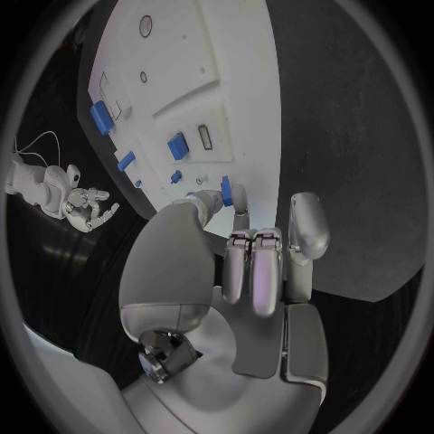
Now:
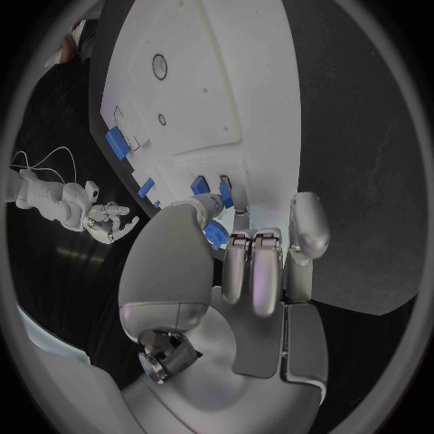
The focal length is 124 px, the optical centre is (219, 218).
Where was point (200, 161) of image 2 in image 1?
[178, 116]
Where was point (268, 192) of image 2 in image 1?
[251, 141]
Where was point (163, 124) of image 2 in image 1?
[144, 81]
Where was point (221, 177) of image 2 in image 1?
[200, 129]
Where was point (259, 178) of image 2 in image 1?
[239, 125]
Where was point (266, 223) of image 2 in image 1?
[251, 186]
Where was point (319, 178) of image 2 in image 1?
[305, 118]
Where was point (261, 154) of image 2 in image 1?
[240, 94]
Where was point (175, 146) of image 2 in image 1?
[155, 104]
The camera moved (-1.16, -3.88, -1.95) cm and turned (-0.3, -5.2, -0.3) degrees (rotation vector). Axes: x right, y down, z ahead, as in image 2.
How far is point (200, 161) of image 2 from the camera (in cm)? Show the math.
In image 1: (178, 116)
Lens distortion: too large to triangulate
Depth by eye ≈ 14.0 cm
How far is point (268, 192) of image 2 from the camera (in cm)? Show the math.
In image 1: (251, 141)
Lens distortion: too large to triangulate
Depth by eye ≈ 12.7 cm
